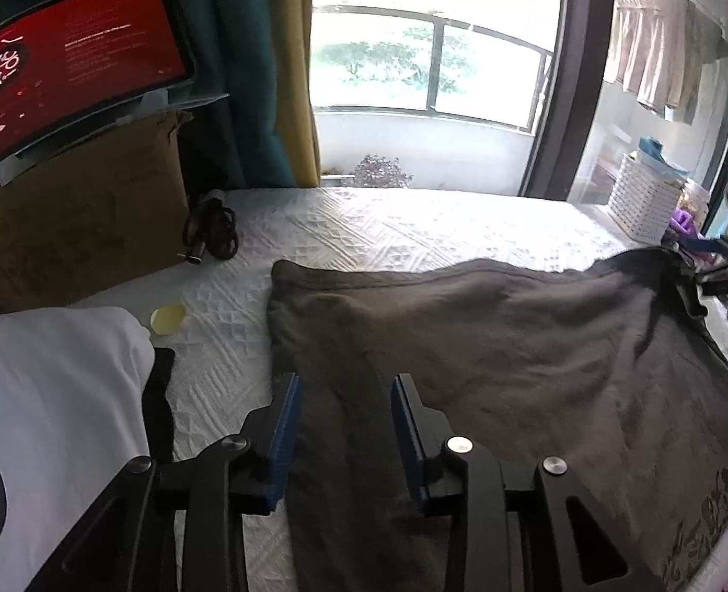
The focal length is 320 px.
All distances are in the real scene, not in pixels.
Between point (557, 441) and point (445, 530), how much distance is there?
0.096 meters

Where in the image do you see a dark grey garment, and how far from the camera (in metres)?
(480, 353), 0.209 metres

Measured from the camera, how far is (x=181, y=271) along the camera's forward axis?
0.809 feet

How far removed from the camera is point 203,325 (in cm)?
20.9

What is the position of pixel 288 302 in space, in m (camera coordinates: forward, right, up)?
(0.221, -0.052, -0.004)

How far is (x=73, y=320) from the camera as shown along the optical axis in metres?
0.140

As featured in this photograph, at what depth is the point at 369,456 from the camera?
14.5cm

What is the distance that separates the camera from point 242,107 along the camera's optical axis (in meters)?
0.255

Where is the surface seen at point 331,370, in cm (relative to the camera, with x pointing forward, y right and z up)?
(18.4, -1.9, -4.3)

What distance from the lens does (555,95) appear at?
380 millimetres

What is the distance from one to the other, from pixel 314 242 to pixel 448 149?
1732mm

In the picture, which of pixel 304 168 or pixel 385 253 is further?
pixel 304 168

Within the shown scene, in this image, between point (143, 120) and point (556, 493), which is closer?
point (556, 493)

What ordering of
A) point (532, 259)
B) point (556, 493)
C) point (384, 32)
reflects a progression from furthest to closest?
point (384, 32)
point (532, 259)
point (556, 493)

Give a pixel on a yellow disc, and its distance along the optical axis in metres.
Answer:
[169,317], 0.209 metres

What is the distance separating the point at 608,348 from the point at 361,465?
235 millimetres

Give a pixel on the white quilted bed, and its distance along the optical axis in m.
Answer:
[376,223], 0.326 m

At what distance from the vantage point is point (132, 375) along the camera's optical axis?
0.140 meters

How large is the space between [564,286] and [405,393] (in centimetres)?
25.0

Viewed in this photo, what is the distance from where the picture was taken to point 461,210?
367 mm

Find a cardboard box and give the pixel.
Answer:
(67,217)
